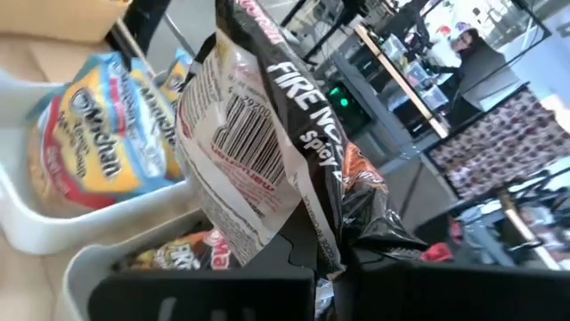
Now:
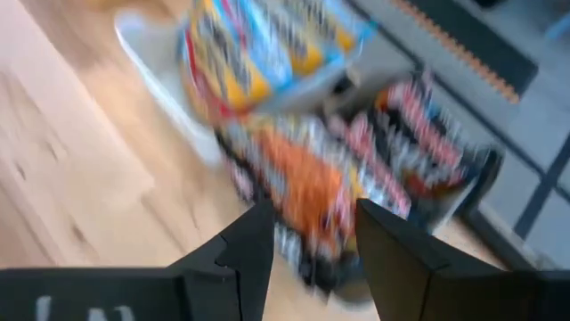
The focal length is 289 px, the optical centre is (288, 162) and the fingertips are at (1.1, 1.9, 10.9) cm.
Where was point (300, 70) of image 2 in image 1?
[173, 169]
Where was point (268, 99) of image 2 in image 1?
[133, 189]
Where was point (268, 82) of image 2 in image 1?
[138, 171]
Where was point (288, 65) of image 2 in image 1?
[163, 159]
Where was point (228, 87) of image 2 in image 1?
[88, 168]
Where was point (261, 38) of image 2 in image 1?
[142, 127]
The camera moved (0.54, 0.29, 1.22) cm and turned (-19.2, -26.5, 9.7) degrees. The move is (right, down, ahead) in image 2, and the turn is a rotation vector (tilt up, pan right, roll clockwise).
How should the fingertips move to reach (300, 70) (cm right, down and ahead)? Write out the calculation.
Match in image 1: (173, 169)
Lens distortion: small
Without the rotation = (173, 169) rotated by (19.2, 26.5, -9.7) degrees = (306, 79)
Shift in y = 79 - 70 = 9 px, too small to triangulate
Estimated depth ~ 25.8 cm
Right of the camera = (x - centre x) * depth / focal length = (300 - 288) * 25.8 / 289 = 1.1 cm
Down from the camera = (y - centre y) * depth / focal length = (70 - 162) * 25.8 / 289 = -8.2 cm
From the fingertips = (right, down, depth) - fingertips = (1.1, -8.2, 25.8) - (1.1, 1.9, 10.9) = (0.0, -10.1, 14.9) cm
Between the fingers? no
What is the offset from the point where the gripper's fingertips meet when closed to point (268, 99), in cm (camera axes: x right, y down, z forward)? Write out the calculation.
Match in image 1: (133, 189)
Lens distortion: small
Without the rotation = (133, 189) rotated by (19.2, 26.5, -9.7) degrees = (277, 105)
Shift in x = 277 - 268 = 9 px, too small to triangulate
Estimated depth ~ 22.7 cm
Right of the camera = (x - centre x) * depth / focal length = (268 - 288) * 22.7 / 289 = -1.6 cm
Down from the camera = (y - centre y) * depth / focal length = (99 - 162) * 22.7 / 289 = -4.9 cm
From the fingertips = (right, down, depth) - fingertips = (-1.6, -4.9, 22.7) - (1.1, 1.9, 10.9) = (-2.7, -6.8, 11.8) cm
Between the fingers? no
